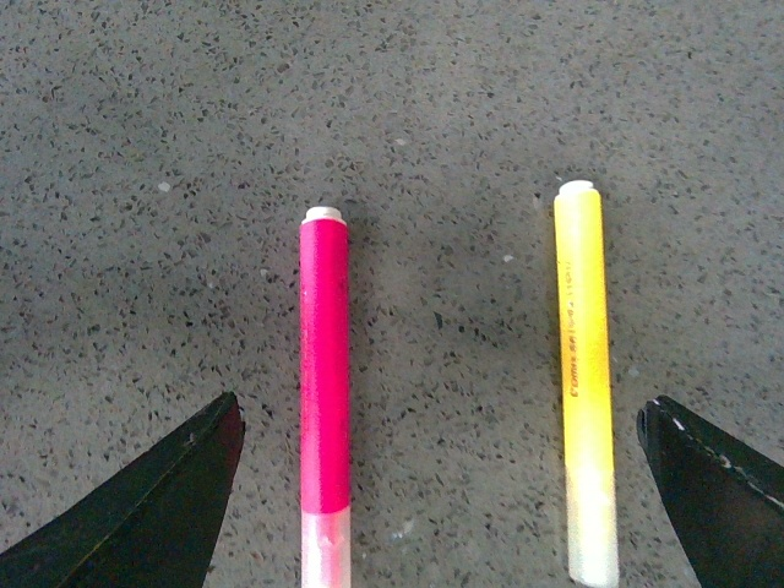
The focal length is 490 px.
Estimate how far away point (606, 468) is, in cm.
15.2
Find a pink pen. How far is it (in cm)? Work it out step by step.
Position in the image: (325, 472)
Edges: (301, 397), (348, 397)
Size in pixels = 348 - 301 = 47 px
Actual size ≈ 1.4 cm
Distance from the camera = focal length × actual size / size in pixels = 490 × 1.4 / 47 = 14.6 cm
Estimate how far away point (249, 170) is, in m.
0.172
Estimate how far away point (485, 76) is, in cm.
18.1
